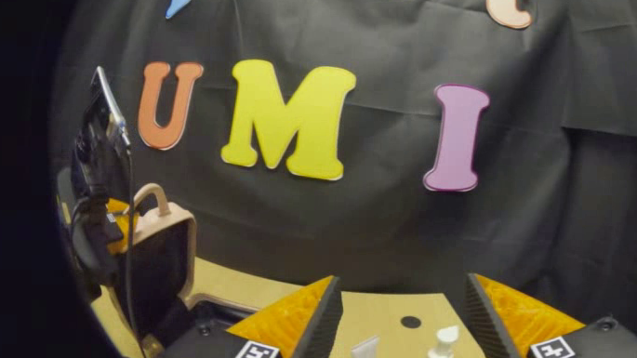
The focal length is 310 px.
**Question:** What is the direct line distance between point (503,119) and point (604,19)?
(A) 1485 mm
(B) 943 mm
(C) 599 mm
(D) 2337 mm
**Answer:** C

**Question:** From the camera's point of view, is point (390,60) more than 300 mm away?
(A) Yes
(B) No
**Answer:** A

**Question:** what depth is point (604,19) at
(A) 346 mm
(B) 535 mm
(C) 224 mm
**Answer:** B

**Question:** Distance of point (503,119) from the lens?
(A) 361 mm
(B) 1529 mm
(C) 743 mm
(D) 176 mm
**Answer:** C

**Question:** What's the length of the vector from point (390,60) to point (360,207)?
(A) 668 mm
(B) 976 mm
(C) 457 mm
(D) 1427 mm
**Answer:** C

